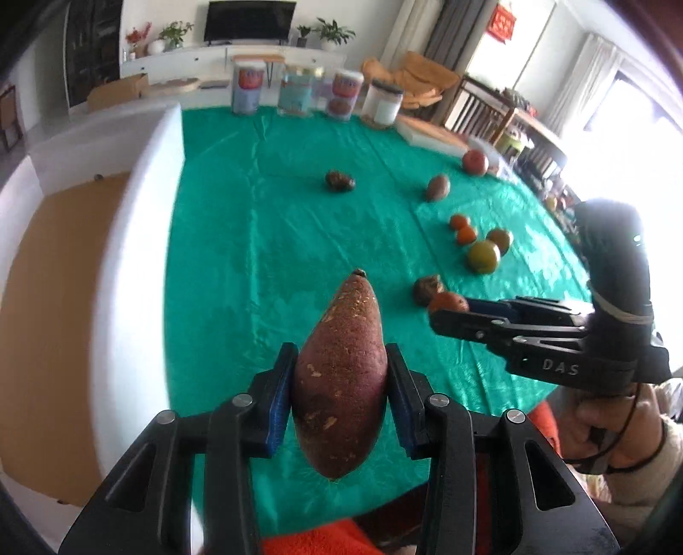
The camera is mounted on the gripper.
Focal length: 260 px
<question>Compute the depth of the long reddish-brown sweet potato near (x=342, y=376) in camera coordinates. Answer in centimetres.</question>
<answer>8.6 cm.</answer>
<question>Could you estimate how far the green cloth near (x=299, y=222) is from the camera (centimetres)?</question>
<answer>31.2 cm.</answer>
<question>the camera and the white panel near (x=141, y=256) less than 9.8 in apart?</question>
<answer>Yes.</answer>
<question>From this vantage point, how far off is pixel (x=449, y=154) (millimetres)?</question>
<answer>589 mm.</answer>
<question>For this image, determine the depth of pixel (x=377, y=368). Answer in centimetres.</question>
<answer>9.1 cm.</answer>
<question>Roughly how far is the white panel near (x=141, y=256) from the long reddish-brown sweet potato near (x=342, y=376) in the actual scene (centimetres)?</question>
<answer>17.4 cm.</answer>
